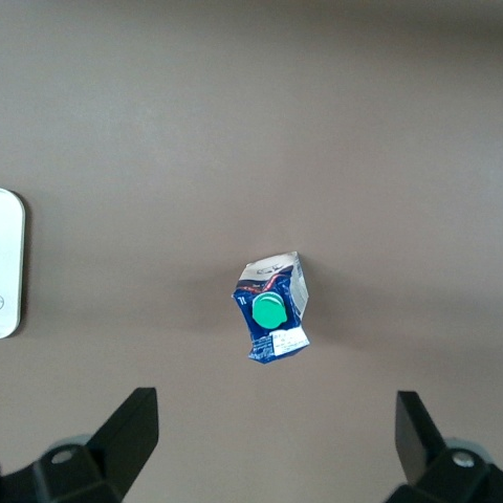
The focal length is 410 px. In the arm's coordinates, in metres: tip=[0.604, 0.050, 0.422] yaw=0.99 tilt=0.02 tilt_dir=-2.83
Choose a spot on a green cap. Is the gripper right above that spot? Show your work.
Green cap: pixel (268, 311)
Going straight down, the gripper lands at: (300, 270)
Gap right in the image: about -0.028 m
Gap up in the image: about -0.019 m
Image right, in the arm's axes = (cos(yaw), sin(yaw)) = (cos(0.99), sin(0.99)) = (0.549, 0.836)
Image up, in the arm's axes = (-sin(yaw), cos(yaw)) = (-0.836, 0.549)
Move = gap right * image right + gap up * image up = -0.028 * (0.549, 0.836) + (-0.019) * (-0.836, 0.549) = (0.001, -0.034) m
Target = tip + move = (0.604, 0.050) + (0.001, -0.034) = (0.605, 0.016) m
Length of the move = sqrt(0.001^2 + (-0.034)^2) = 0.034 m
Lined up (within 0.02 m)? 0.034 >= 0.02, so no
